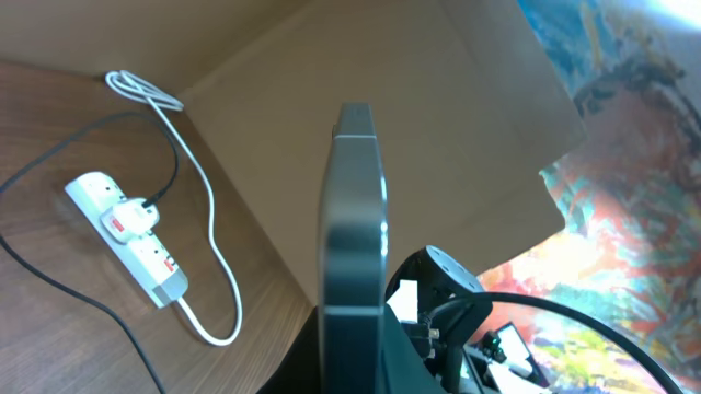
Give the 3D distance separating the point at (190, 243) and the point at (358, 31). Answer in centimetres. 56.6 centimetres.
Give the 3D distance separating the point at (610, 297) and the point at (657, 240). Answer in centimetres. 43.6 centimetres.
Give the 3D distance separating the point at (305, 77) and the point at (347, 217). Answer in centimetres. 81.9 centimetres.
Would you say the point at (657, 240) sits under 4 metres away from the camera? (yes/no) Yes.
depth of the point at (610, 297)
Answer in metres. 2.207 metres.
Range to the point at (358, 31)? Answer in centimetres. 78.6 centimetres.
